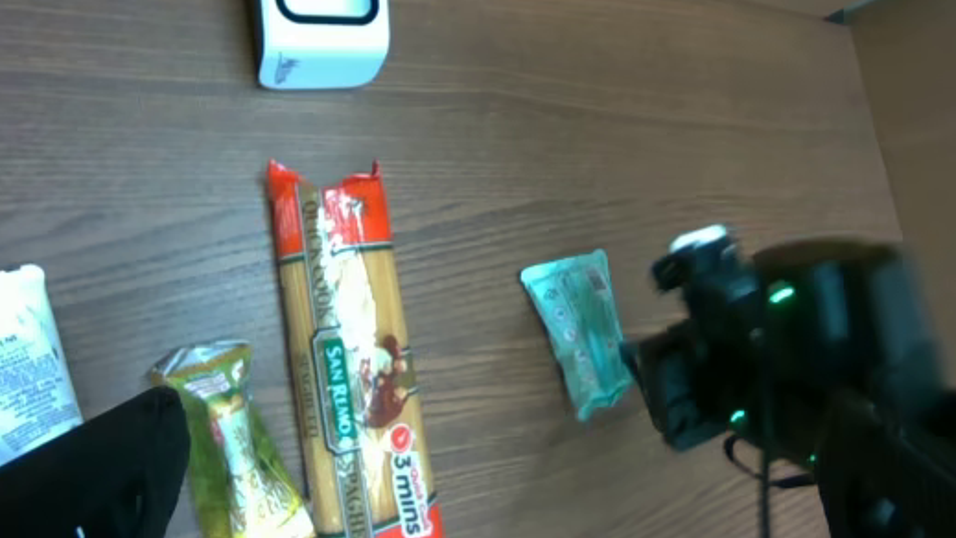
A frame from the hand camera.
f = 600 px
Question: compared to the green packet at 251,509, is the teal packet at 570,282 farther from or closer to the camera?
Answer: farther

Question: Moving the green packet at 251,509 toward the teal packet at 570,282: up or down, as seen in the picture?
Answer: up

Question: Taking the teal packet at 570,282 as the fixed target, in which direction, right or left, must the green packet at 251,509 travel within the frame?
Answer: right

